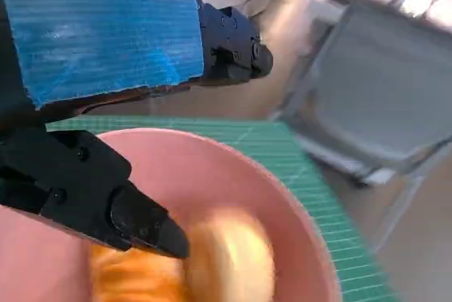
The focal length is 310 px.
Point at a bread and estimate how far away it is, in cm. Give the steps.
Pixel: (137, 284)
Edge pixels: (91, 282), (183, 282)
Apparent size = 183 - 91 = 92 px
Real size ≈ 6.0 cm
Depth = focal length · real size / apparent size = 310 · 6.0 / 92 = 20.2 cm
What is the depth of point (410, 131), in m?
0.899
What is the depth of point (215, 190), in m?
0.270
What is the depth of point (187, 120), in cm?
42.5
